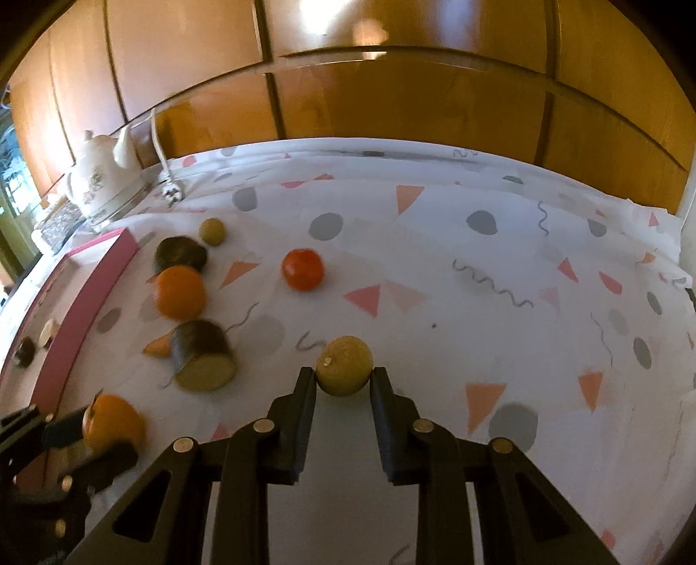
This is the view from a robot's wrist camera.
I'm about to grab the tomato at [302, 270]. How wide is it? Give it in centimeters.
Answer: ~3.0 centimeters.
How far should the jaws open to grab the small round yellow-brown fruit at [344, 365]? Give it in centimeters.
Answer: ~2.4 centimeters.
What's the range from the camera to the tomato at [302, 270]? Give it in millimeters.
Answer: ~170 millimeters.
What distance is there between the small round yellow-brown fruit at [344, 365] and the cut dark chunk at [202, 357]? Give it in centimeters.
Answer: ~6.9 centimeters.
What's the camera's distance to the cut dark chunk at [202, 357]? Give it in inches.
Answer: ~4.6 inches.
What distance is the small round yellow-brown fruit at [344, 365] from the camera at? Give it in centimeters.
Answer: ~11.1 centimeters.
